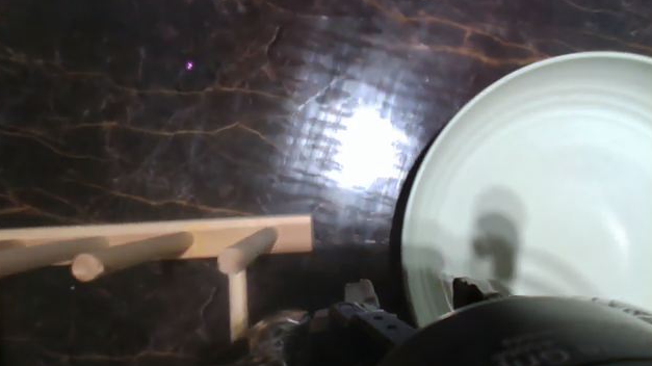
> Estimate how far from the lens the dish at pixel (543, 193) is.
Around 255 mm.
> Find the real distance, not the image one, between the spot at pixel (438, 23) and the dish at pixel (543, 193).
Around 110 mm, point to point.
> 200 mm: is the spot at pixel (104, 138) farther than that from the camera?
yes
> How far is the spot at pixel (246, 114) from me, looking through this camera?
Estimated at 260 mm.
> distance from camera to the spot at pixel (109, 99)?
261 mm.
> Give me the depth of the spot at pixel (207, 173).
It's 258 mm away.
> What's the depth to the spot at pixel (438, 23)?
Approximately 262 mm.
